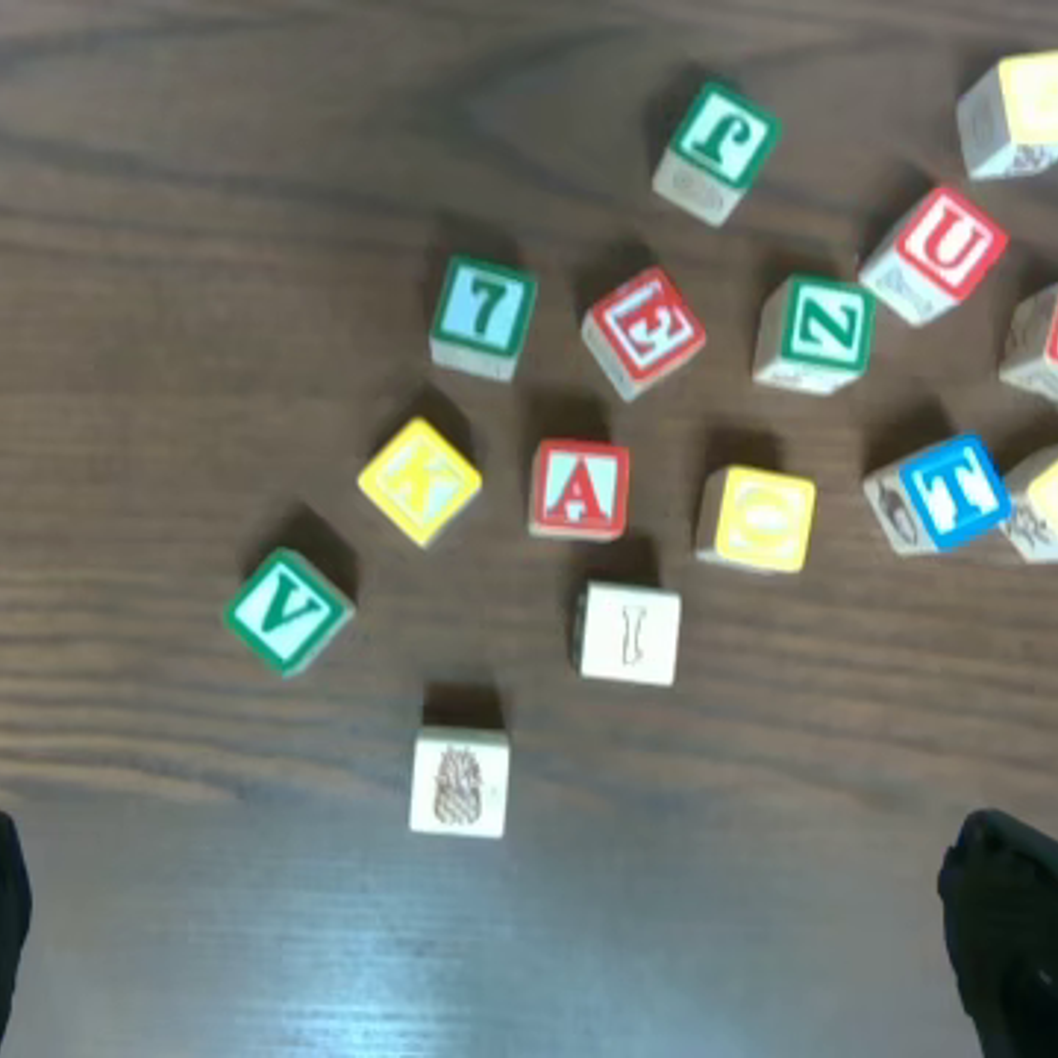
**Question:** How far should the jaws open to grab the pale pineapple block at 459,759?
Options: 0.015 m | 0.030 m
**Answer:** 0.030 m

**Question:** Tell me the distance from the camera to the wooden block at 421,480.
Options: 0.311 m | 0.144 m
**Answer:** 0.311 m

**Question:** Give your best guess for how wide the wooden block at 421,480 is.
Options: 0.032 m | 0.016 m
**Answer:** 0.032 m

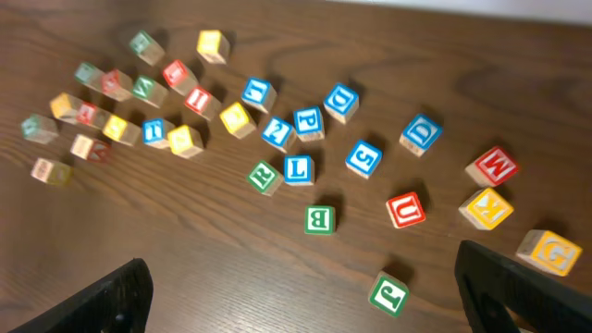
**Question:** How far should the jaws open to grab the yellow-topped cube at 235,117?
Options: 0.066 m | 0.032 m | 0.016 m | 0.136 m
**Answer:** 0.032 m

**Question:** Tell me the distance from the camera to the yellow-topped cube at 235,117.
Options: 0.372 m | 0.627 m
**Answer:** 0.372 m

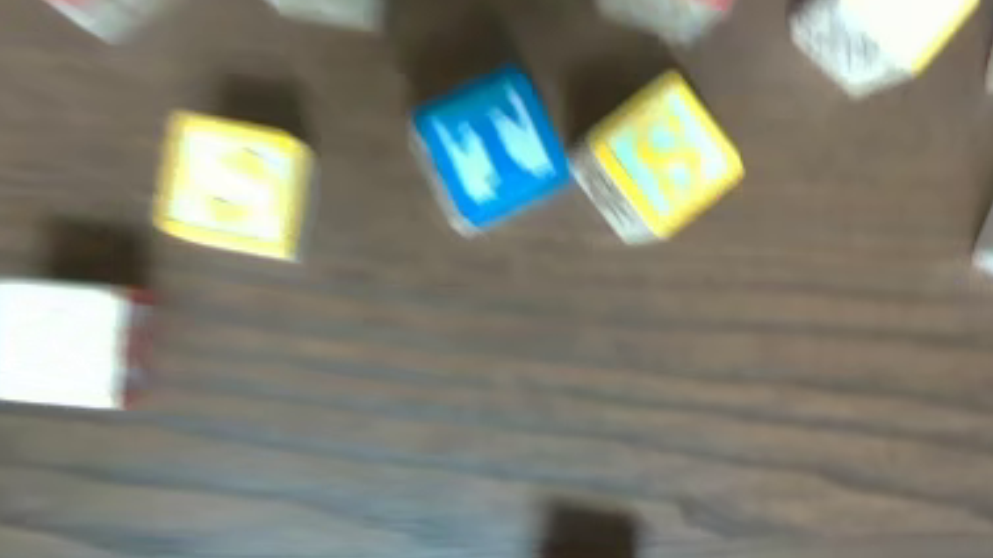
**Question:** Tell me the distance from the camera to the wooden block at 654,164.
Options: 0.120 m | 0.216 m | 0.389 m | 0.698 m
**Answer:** 0.216 m

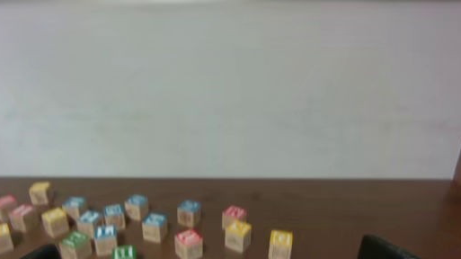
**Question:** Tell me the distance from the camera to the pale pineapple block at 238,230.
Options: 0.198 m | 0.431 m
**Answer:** 0.431 m

